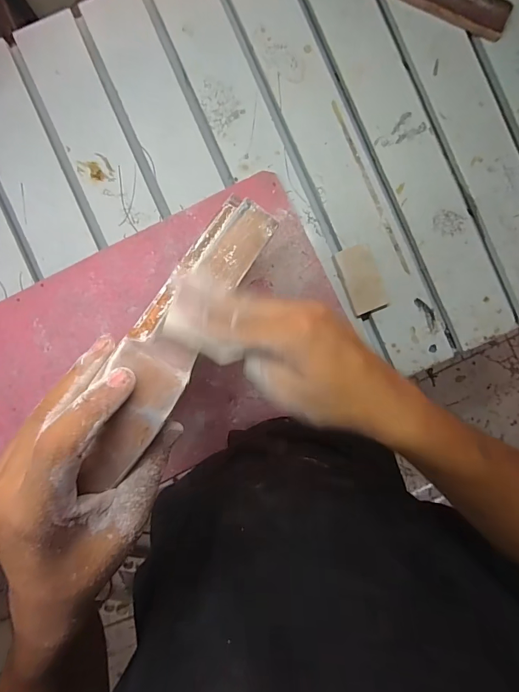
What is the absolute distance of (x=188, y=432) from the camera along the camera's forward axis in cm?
56.6

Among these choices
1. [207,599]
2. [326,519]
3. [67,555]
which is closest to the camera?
[67,555]

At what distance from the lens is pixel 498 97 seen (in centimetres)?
57.6

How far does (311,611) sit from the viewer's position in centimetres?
25.4

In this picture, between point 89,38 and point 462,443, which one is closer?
point 462,443

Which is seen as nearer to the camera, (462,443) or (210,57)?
(462,443)

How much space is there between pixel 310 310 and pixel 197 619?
232 millimetres

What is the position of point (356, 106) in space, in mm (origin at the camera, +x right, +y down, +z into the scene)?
(143, -354, 566)

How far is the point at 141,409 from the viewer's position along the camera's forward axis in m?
0.205

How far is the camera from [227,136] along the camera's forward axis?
0.557 m

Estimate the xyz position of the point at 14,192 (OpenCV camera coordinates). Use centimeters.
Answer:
(-35.7, -22.4, 54.8)

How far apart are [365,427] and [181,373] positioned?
12.0 centimetres

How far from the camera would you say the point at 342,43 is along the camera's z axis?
1.838 ft

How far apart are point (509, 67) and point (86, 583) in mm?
791

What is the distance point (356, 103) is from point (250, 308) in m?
0.482

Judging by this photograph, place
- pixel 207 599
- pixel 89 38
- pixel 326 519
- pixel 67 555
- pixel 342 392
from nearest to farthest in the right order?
1. pixel 67 555
2. pixel 342 392
3. pixel 207 599
4. pixel 326 519
5. pixel 89 38

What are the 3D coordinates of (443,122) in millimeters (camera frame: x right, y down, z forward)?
(270, -331, 569)

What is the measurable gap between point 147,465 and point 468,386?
1.395m

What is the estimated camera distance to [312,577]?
0.281 meters

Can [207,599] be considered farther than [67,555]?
Yes

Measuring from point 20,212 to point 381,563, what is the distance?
2.023 feet

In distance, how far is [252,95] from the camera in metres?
0.553

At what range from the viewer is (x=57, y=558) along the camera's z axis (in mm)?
200
